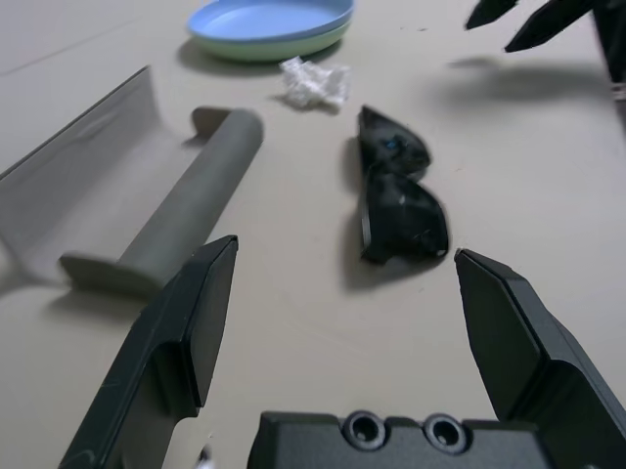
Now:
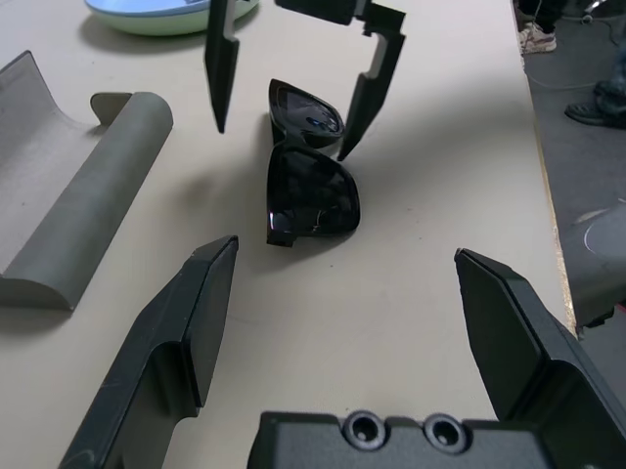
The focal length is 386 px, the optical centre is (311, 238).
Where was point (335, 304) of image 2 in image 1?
[425, 327]
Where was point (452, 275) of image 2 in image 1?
hidden
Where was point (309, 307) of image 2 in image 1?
[399, 327]
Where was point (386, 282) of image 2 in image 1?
hidden
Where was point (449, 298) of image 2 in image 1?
hidden
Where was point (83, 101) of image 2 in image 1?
[180, 114]
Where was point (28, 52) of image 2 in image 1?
[147, 67]
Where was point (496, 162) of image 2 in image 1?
[592, 201]
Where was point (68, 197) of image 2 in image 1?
[174, 197]
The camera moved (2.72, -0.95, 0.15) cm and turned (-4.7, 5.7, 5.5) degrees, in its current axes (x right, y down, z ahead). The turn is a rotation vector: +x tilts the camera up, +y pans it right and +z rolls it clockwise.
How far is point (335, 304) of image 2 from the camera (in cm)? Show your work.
Match in image 1: (425, 327)
Lens distortion: small
Without the rotation = (425, 327) rotated by (4.7, -5.7, -5.5) degrees = (389, 283)
Disparity in x = 389 - 335 = 54 px
Pixels from centre = 389 - 311 = 78 px
Depth = (focal length · move right - pixels from centre · move ahead) / disparity = (386 · 2.72 - 78 · 0.15) / 54 = (1049.92 - 11.7) / 54 = 1038.22 / 54 = 19.2 cm
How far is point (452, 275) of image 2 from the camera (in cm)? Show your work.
Match in image 1: hidden, so can't triangulate
Depth ≈ 19.6 cm
